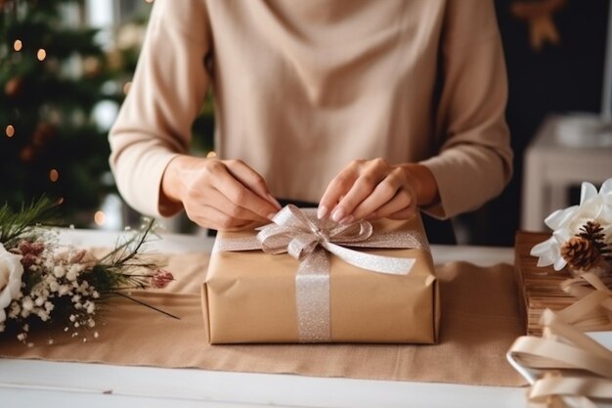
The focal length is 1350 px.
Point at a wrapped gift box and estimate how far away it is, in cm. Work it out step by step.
Location: (352, 294)
Opposite edges: (203, 296), (438, 294)
Apparent size = √((438 − 203)² + (296 − 294)²) = 235 px
Real size ≈ 26.6 cm
Depth = focal length × real size ÷ apparent size = 1350 × 26.6 ÷ 235 = 152.8 cm
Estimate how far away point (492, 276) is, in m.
1.76
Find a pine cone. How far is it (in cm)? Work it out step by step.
Location: (580, 252)
Opposite edges: (561, 247), (599, 260)
Apparent size = √((599 − 561)² + (260 − 247)²) = 40 px
Real size ≈ 4.7 cm
Depth = focal length × real size ÷ apparent size = 1350 × 4.7 ÷ 40 = 158.6 cm
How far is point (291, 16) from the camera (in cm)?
202.9
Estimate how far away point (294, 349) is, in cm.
154.0
